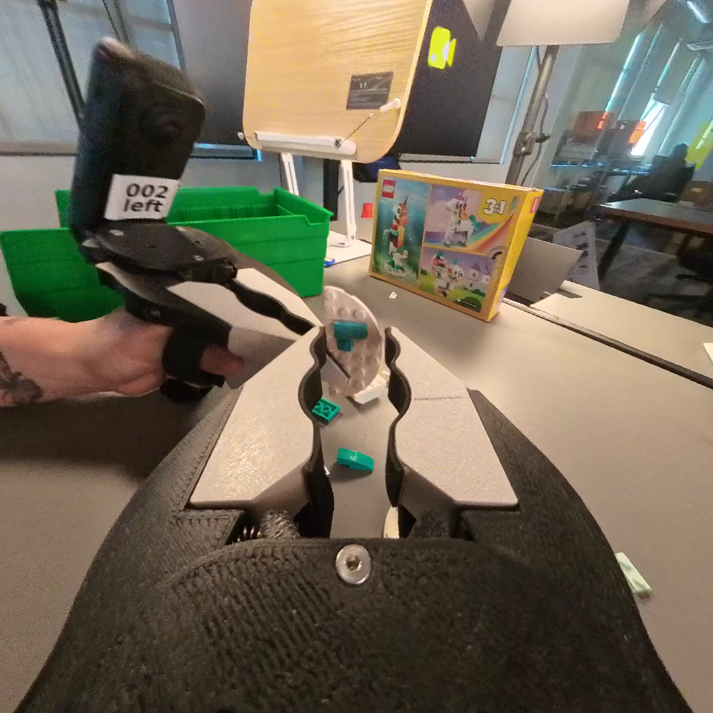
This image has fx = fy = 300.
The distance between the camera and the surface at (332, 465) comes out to 19.7 cm.
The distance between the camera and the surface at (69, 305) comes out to 27.1 cm.
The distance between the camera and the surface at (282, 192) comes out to 45.9 cm.
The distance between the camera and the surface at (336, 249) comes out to 55.9 cm.
